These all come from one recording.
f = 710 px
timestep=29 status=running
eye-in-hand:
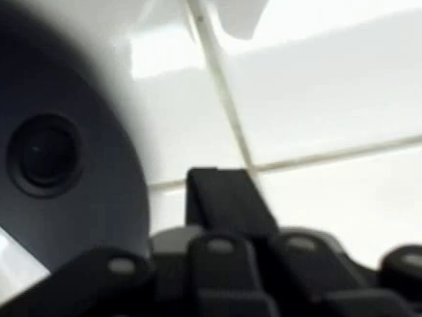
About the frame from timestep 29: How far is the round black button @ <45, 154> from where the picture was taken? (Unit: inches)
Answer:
roughly 7.8 in
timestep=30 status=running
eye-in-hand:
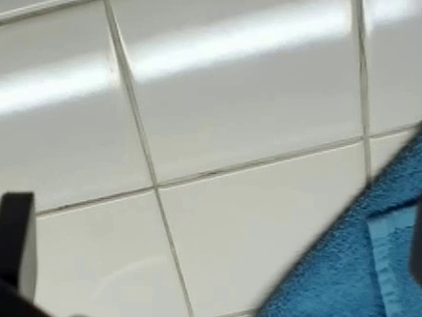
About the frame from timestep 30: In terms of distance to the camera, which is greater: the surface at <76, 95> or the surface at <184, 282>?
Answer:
the surface at <184, 282>
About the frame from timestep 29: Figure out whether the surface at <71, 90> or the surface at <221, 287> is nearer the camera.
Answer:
the surface at <221, 287>
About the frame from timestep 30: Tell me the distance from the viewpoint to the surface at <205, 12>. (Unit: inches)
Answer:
roughly 12.6 in
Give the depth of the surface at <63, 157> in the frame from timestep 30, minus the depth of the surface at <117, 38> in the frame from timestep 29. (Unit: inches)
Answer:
6.0 in
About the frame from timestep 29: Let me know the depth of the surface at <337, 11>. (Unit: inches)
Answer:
roughly 7.7 in
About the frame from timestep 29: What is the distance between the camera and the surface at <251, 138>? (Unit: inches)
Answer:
roughly 8.9 in
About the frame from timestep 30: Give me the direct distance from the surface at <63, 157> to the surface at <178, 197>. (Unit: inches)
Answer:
roughly 2.7 in
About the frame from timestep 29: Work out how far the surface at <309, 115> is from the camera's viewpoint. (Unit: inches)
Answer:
roughly 8.6 in
